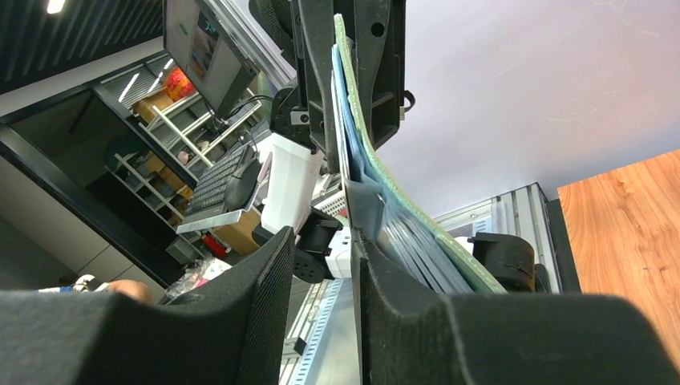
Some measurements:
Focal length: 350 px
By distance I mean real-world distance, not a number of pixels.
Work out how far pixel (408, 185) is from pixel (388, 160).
7.5 cm
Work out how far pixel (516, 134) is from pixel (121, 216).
429.8 cm
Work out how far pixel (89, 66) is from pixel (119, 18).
64.0 cm
